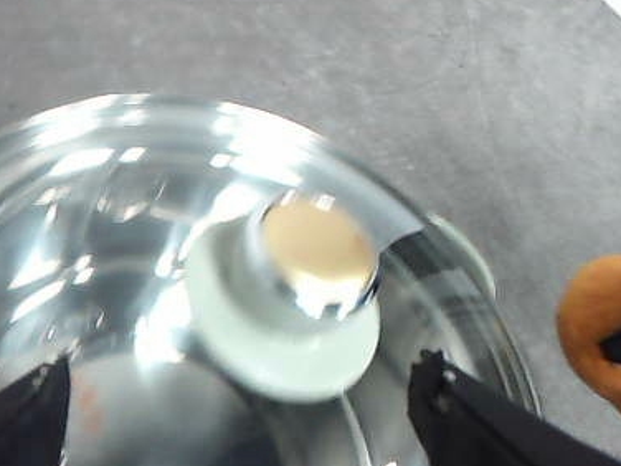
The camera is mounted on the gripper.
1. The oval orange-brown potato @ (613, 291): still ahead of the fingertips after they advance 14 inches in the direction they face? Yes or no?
No
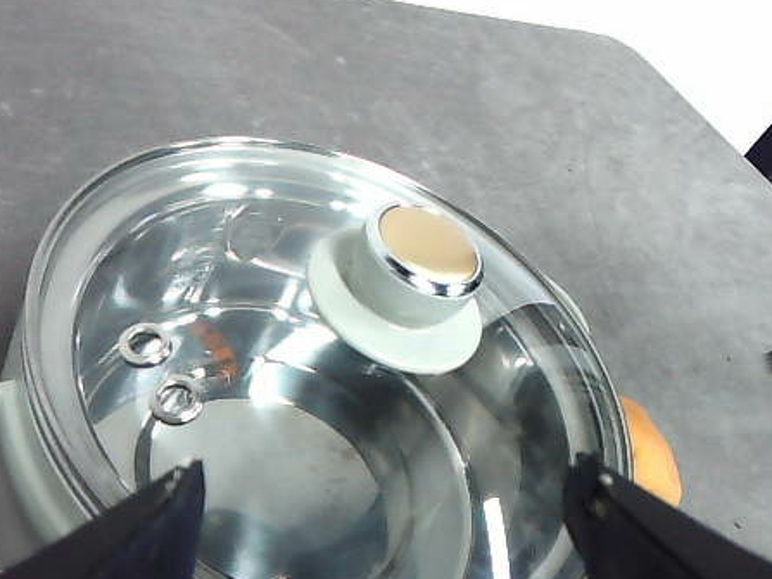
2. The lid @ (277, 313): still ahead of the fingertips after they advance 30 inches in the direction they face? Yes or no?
No
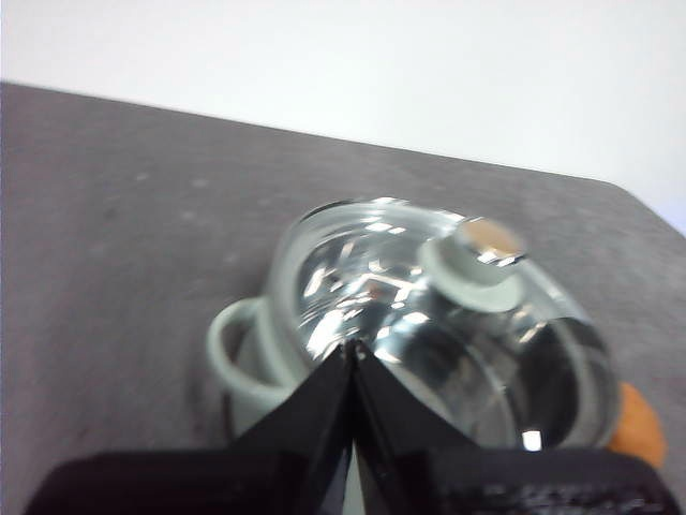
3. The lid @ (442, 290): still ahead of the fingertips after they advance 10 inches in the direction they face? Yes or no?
No
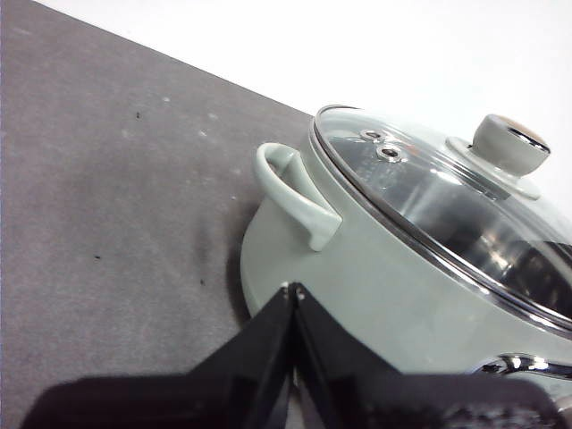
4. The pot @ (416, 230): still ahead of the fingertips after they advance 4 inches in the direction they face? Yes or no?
No
